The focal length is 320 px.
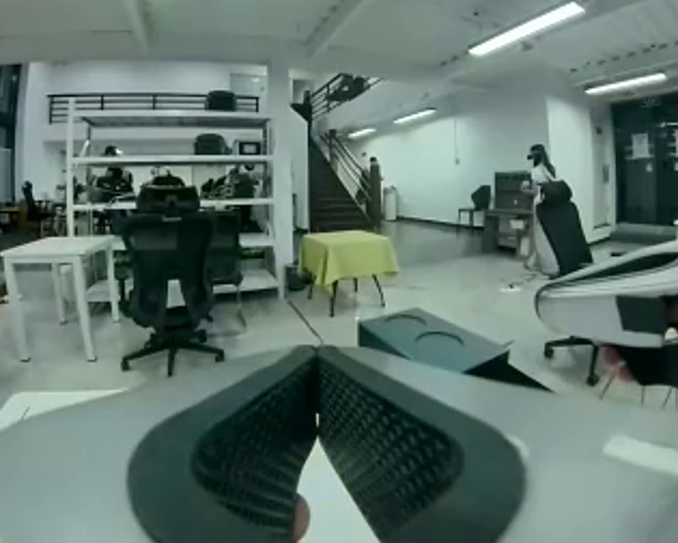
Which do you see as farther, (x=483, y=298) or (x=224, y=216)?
(x=483, y=298)

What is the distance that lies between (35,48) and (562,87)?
706.6cm

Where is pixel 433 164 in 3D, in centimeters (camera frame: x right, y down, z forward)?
(183.7, -197.6, 585.4)

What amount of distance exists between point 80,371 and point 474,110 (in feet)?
19.872

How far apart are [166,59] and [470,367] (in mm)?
3957

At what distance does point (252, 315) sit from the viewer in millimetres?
2902

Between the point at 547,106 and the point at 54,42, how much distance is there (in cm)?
639.0

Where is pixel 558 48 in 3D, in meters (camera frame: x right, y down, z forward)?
(2.939, -2.692, 3.131)

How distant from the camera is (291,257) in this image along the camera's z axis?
144.71 inches

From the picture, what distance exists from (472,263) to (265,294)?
2848 millimetres

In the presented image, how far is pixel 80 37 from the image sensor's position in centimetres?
227.1

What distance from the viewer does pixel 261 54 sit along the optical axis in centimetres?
310.0

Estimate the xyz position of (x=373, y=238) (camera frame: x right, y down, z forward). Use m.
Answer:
(0.309, -0.293, 2.908)

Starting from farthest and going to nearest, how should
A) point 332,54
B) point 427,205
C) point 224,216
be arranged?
1. point 427,205
2. point 332,54
3. point 224,216

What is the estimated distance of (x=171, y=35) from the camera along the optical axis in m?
2.659

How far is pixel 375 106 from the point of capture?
17.323 ft

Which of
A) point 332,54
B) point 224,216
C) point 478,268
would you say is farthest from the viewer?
point 478,268

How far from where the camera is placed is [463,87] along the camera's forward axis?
14.452 ft

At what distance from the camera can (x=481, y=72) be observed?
4.057m

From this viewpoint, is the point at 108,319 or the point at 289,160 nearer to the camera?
the point at 108,319

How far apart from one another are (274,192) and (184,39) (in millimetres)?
2041

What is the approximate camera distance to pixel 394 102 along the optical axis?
503.7 centimetres

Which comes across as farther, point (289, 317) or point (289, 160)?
point (289, 160)
